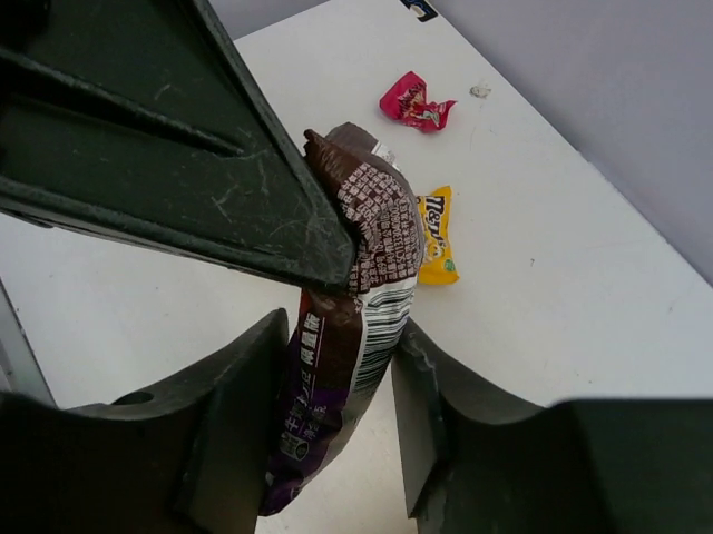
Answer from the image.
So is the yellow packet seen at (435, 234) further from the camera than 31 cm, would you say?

Yes

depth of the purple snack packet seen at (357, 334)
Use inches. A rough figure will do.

Approximately 4 in

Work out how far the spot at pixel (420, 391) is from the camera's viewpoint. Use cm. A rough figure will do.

Approximately 8 cm

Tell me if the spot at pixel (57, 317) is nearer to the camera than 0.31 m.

No

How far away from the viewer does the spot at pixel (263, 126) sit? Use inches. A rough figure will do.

Approximately 4 in

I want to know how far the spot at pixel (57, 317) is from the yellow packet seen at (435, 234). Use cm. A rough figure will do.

Approximately 43 cm

